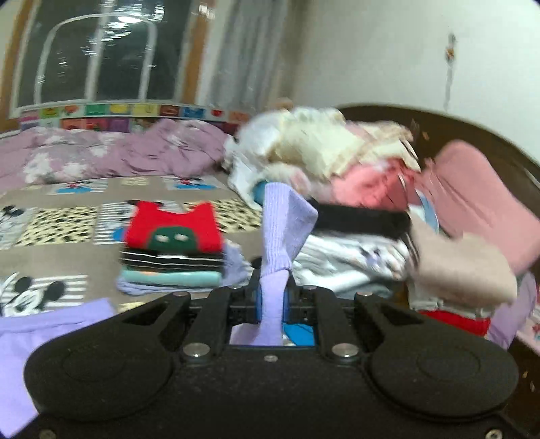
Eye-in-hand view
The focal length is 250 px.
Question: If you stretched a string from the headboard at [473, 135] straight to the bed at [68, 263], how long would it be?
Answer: Roughly 56.7 in.

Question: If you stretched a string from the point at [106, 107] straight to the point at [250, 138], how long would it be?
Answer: Roughly 40.7 in.

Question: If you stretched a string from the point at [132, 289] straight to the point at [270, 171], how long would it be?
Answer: Roughly 27.5 in.

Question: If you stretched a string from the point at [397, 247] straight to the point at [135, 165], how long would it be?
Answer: Roughly 50.7 in.

